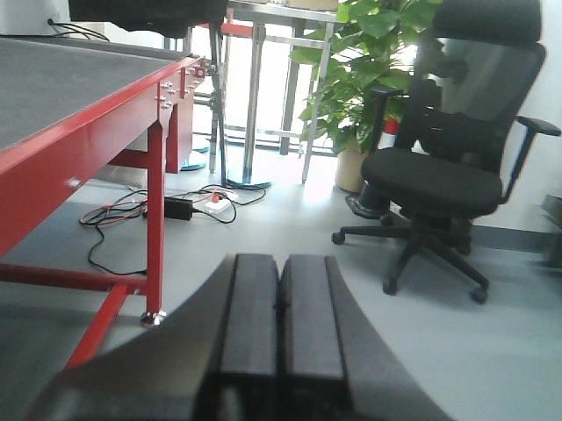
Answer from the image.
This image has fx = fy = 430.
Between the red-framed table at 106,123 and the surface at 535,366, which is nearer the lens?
The red-framed table at 106,123 is nearer.
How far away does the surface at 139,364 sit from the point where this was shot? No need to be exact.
Close to 0.07 meters.
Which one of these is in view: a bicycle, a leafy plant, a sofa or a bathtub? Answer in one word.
Plant
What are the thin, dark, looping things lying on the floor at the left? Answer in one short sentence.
They are electrical cables.
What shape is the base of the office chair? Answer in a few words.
A star with spreading legs
